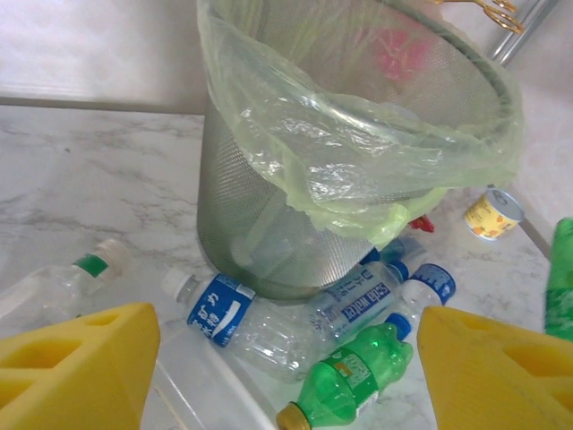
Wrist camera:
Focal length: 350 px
(1) When you look at this picture and think about how far things are from the camera, which would you say is nearer, the spot at pixel x=369, y=273 or the spot at pixel x=249, y=231? Use a full sentence.
Solution: Weighing the spot at pixel x=369, y=273 against the spot at pixel x=249, y=231 for camera distance, the nearer is the spot at pixel x=249, y=231.
(2) How far off is the spot at pixel x=561, y=262 from whoever took this picture? Use a full sentence.
Solution: The spot at pixel x=561, y=262 sits 0.264 metres from the camera.
(3) Which of the two, the spot at pixel x=135, y=207 or the spot at pixel x=555, y=133, is further from the camera? Use a full sentence.
Solution: Between the spot at pixel x=135, y=207 and the spot at pixel x=555, y=133, the one lying at greater depth is the spot at pixel x=555, y=133.
(4) Tell me how far it is between the spot at pixel x=488, y=183 and the spot at pixel x=249, y=231. Use a full sentence.
Solution: The vector from the spot at pixel x=488, y=183 to the spot at pixel x=249, y=231 has a length of 0.195 metres.
(5) If you measured from the camera, how much farther would the spot at pixel x=150, y=399 be than the spot at pixel x=488, y=183? Use a full sentence.
Solution: How much farther the spot at pixel x=150, y=399 is than the spot at pixel x=488, y=183 from the camera: 0.091 metres.
